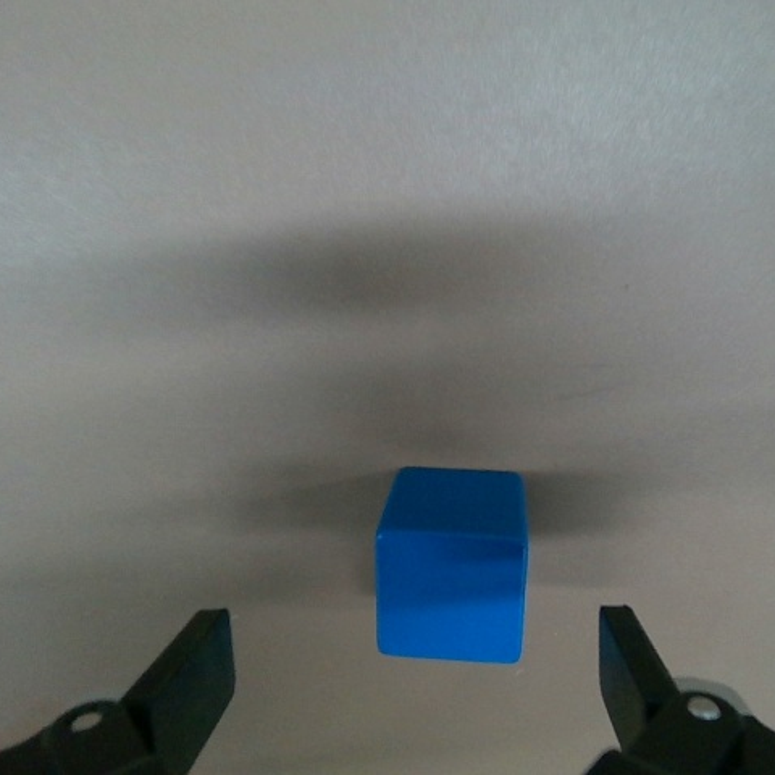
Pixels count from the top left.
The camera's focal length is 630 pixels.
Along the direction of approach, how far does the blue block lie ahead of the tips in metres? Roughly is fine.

0.04 m

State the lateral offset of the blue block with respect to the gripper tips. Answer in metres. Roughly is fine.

right: 0.01 m

